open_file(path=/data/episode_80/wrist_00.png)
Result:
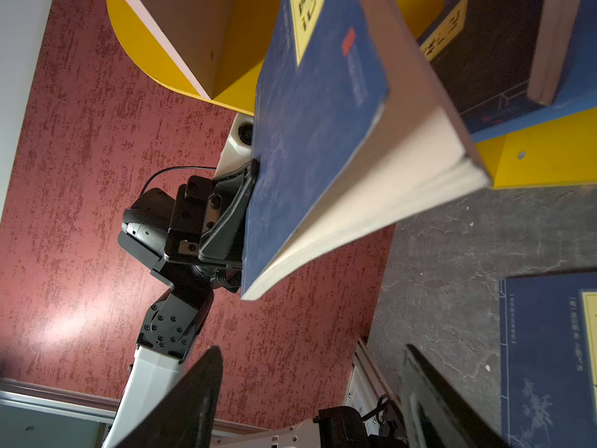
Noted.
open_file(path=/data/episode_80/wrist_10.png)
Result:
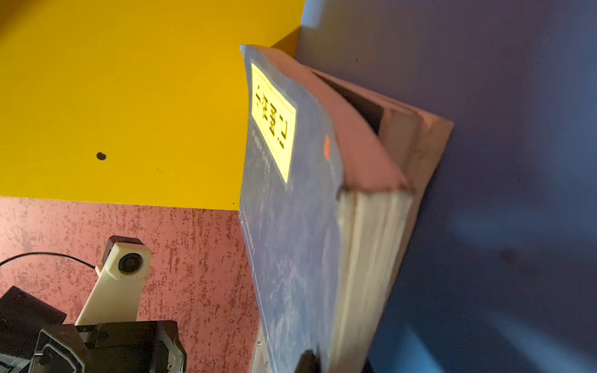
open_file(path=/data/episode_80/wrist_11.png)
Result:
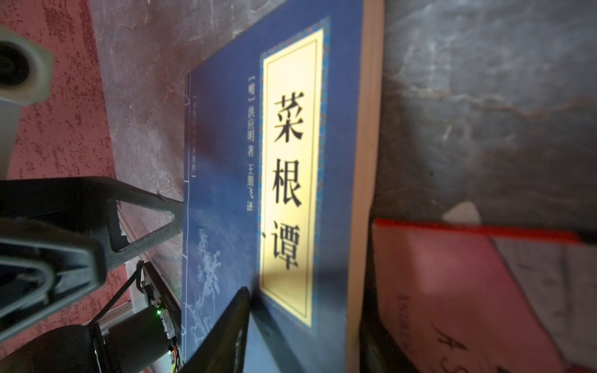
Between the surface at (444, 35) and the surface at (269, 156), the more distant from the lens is the surface at (269, 156).
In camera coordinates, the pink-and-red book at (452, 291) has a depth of 65 mm.
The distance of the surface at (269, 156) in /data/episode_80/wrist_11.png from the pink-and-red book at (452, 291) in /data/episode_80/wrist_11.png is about 76 mm.
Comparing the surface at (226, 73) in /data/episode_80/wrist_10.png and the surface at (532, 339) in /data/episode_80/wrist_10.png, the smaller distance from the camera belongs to the surface at (532, 339) in /data/episode_80/wrist_10.png.
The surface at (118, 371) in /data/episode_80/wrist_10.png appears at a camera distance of 315 mm.
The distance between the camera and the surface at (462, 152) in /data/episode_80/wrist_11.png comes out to 62 mm.
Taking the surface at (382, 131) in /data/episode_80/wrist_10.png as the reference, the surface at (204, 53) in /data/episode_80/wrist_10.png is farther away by 146 mm.
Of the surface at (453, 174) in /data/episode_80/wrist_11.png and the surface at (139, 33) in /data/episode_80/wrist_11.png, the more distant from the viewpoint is the surface at (139, 33) in /data/episode_80/wrist_11.png.
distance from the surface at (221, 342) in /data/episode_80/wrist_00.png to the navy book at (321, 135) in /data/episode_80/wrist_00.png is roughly 713 mm
